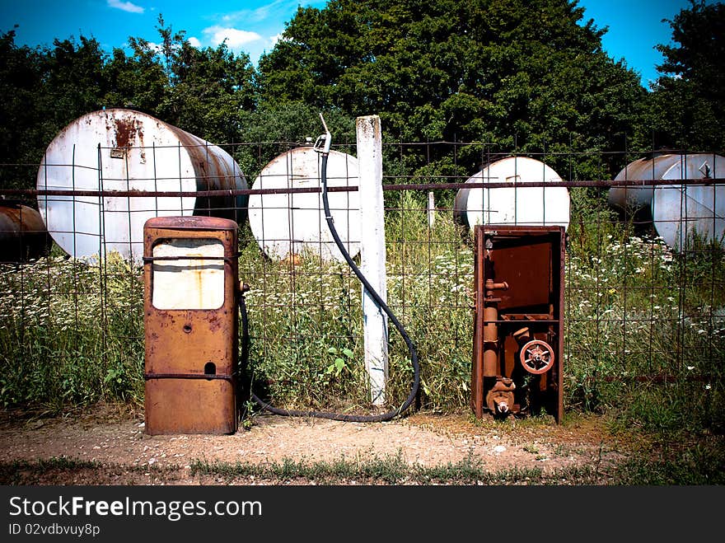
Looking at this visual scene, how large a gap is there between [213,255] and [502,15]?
2374 cm

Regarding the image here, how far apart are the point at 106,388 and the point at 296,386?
1671 mm

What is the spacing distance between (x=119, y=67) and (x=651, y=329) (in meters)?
24.7

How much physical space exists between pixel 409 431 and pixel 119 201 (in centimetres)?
782

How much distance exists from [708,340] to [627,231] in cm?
636

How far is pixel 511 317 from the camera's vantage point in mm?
4574

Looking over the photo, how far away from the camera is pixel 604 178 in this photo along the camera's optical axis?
69.2 ft

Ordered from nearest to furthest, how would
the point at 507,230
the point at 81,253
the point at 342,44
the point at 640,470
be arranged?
the point at 640,470, the point at 507,230, the point at 81,253, the point at 342,44

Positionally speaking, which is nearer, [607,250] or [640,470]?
[640,470]

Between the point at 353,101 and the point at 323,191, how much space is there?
20969 mm

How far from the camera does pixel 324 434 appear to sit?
4422 mm

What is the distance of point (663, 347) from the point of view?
527 cm

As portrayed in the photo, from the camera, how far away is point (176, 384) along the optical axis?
430cm

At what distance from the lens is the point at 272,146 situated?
1645 centimetres

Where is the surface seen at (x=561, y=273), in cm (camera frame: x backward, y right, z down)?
(-436, 147, 1)

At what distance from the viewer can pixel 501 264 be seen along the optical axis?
4.77 metres

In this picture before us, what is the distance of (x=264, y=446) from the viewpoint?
422 centimetres

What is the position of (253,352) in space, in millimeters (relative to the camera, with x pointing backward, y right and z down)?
(-5273, -975, 721)

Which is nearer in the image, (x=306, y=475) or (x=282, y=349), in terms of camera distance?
(x=306, y=475)

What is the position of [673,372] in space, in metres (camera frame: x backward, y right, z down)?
(-5.00, 2.63, 0.86)

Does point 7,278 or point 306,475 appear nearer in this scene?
point 306,475

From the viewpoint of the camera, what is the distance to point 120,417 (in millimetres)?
4867

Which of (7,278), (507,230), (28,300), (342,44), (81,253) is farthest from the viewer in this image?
(342,44)
